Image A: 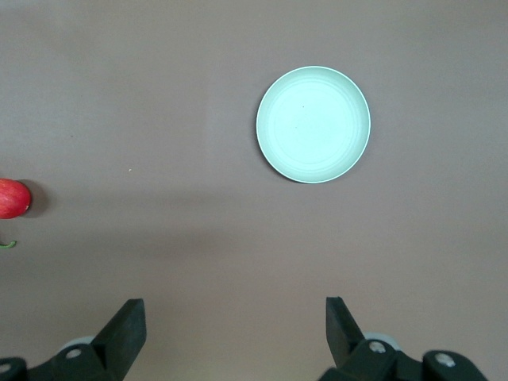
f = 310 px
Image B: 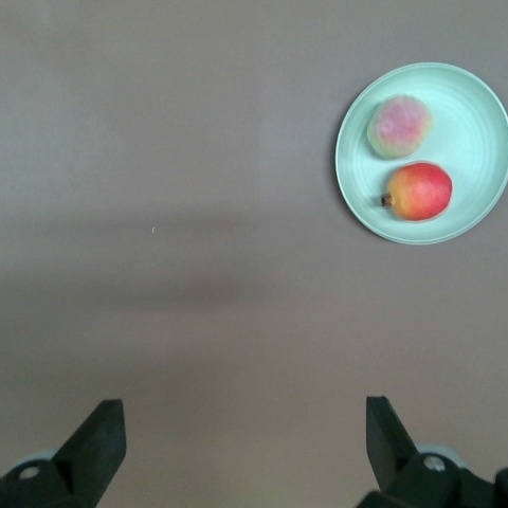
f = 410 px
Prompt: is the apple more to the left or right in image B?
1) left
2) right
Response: 2

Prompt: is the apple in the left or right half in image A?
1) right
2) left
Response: 2

